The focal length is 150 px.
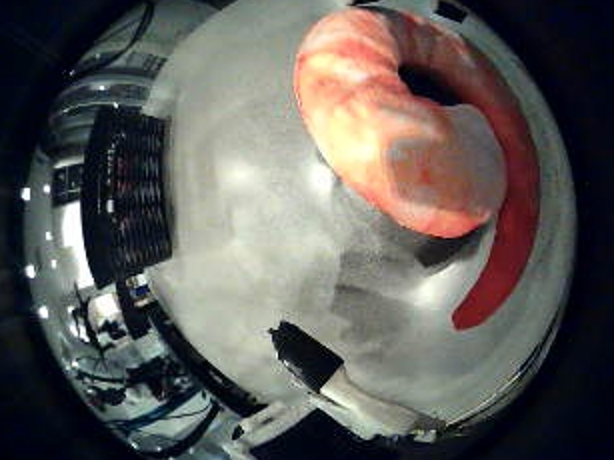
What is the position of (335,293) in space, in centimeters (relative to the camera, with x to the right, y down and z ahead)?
(1.9, 4.1, 9.4)

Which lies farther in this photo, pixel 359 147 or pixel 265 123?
pixel 265 123

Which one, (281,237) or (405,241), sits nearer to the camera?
(405,241)

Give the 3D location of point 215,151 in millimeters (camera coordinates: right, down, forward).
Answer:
(-84, -73, 114)

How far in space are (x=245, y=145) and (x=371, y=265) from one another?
4.79 inches

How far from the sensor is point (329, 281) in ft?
0.310

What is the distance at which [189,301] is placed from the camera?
0.650 ft

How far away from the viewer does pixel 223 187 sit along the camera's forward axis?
11.6 centimetres

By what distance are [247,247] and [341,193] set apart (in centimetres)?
8.3

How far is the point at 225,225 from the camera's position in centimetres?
12.2

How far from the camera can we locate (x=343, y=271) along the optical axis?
9.0cm

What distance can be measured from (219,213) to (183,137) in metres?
0.132

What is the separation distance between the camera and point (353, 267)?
0.285 feet

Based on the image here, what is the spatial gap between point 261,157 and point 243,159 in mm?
18

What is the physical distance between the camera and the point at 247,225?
0.112 meters

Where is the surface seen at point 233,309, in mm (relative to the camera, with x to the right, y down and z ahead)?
(-80, 88, 143)

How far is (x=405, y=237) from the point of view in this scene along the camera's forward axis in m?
0.073

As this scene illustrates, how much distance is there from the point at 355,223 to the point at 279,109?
0.092 metres

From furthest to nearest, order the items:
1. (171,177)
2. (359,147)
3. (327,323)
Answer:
(171,177)
(327,323)
(359,147)

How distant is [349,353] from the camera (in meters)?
0.099

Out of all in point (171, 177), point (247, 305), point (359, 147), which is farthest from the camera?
point (171, 177)

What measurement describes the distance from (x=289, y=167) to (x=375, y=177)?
6.1 cm

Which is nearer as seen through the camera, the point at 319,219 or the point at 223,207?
the point at 319,219
